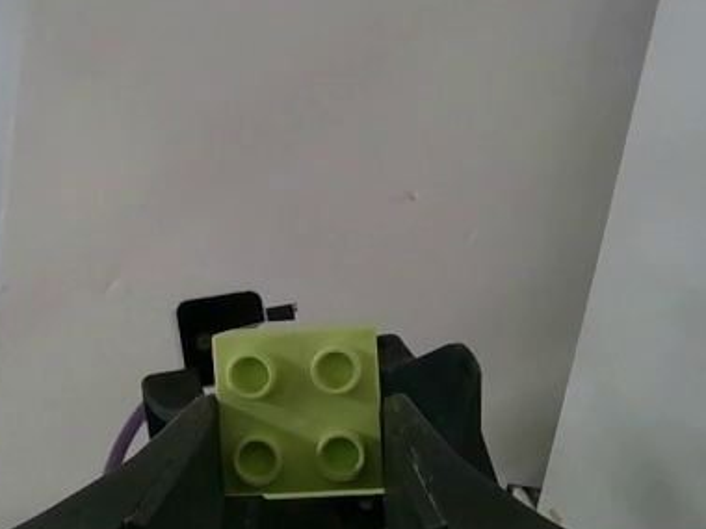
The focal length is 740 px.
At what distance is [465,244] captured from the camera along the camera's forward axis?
721mm

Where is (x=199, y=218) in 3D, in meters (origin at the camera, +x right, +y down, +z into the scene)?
(-0.145, -0.043, 0.697)

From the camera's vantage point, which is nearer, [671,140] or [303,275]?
[671,140]

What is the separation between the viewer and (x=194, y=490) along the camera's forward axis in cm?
10.5

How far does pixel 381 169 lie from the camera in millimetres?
704

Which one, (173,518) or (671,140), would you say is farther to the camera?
(671,140)

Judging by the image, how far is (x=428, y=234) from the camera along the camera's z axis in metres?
0.717

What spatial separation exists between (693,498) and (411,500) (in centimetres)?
41.2

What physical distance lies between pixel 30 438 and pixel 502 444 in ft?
1.576

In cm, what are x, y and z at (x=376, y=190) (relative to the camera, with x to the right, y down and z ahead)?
(2.2, -7.0, 70.7)

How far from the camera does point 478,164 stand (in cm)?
71.0

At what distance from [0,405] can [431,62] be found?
53.2cm

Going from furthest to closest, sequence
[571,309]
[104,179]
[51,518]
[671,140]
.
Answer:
[571,309] → [104,179] → [671,140] → [51,518]

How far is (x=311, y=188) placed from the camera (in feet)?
2.303

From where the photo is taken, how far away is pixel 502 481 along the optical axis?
2.508ft

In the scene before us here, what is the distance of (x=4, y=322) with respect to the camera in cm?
69.5

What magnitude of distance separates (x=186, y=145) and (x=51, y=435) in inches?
12.56

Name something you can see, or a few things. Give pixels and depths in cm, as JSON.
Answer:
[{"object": "green brick", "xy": [296, 412], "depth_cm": 14.0}]
